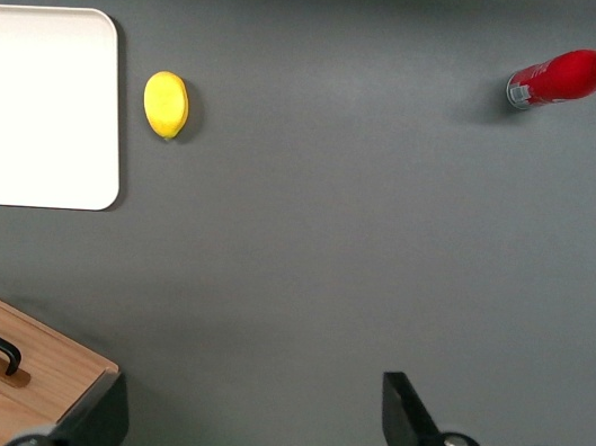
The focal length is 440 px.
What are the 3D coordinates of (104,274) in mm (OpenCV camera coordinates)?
(-289, 77, 632)

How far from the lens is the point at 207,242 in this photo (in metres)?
0.63

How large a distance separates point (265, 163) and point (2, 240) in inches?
16.03

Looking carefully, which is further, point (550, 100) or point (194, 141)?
point (194, 141)

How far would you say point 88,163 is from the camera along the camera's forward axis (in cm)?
60.6

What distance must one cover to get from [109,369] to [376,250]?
437 mm

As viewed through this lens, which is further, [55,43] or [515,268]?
[515,268]

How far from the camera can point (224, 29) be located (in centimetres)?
58.7

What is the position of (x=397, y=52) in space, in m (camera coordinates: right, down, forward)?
(0.134, -0.232, 0.598)

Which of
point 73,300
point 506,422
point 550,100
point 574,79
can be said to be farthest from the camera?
point 506,422

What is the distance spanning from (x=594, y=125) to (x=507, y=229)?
182 mm

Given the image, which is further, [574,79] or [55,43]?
[55,43]

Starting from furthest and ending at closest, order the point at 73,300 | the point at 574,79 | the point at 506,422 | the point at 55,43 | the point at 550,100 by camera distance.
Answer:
the point at 506,422
the point at 73,300
the point at 55,43
the point at 550,100
the point at 574,79

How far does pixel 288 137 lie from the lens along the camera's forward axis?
0.61 meters

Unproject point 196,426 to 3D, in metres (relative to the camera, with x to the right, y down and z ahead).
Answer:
(-0.161, 0.324, 0.674)

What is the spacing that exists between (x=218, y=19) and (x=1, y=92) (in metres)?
0.32

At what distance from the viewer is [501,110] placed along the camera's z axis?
61.3 cm

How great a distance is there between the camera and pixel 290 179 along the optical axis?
2.032ft

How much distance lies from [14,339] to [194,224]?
0.29 metres

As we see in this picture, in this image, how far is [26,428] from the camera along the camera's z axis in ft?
1.50

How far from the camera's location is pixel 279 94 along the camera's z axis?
0.60 meters

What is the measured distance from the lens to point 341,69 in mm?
599

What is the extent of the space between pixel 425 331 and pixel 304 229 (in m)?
0.24
